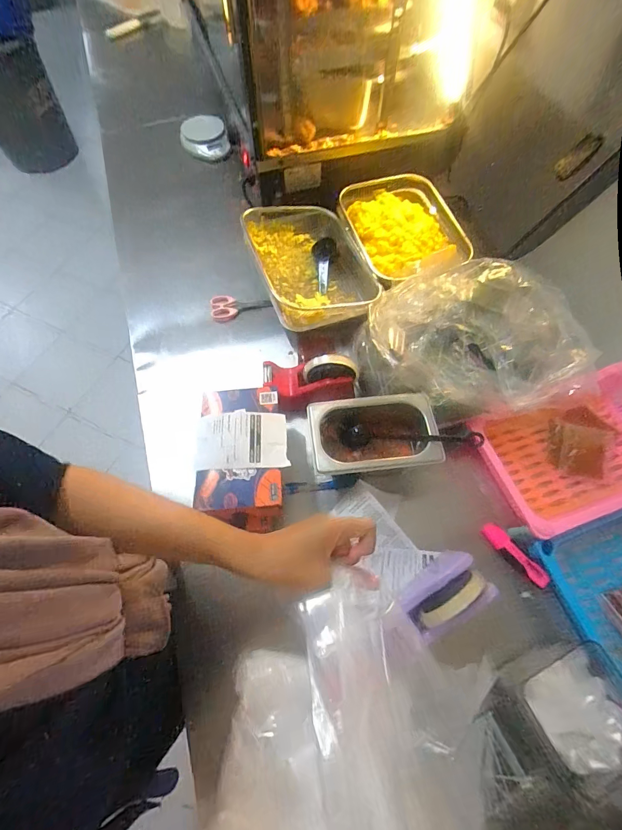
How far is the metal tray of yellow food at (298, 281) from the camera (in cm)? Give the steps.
Endpoints: (290, 206), (338, 324)
True size: about 24.9 cm
Size in the image = sqrt((338 - 290)^2 + (324 - 206)^2) = 127 px
Focal length: about 380 px
Depth = focal length * true size / size in the image = 380 * 24.9 / 127 = 74.5 cm
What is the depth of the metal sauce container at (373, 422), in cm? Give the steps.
Endpoints: (309, 443), (438, 427)
True size: about 19.1 cm
Size in the image = sqrt((438 - 309)^2 + (443 - 427)^2) = 130 px
Depth = focal length * true size / size in the image = 380 * 19.1 / 130 = 55.8 cm
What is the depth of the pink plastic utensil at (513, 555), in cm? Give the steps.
Endpoints: (484, 524), (546, 587)
True size: about 12.5 cm
Size in the image = sqrt((546 - 484)^2 + (587 - 524)^2) = 88 px
Depth = focal length * true size / size in the image = 380 * 12.5 / 88 = 54.0 cm
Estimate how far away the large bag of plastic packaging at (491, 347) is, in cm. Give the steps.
Endpoints: (356, 348), (595, 348)
True size: about 35.7 cm
Size in the image = 595 - 356 = 239 px
Depth = focal length * true size / size in the image = 380 * 35.7 / 239 = 56.8 cm
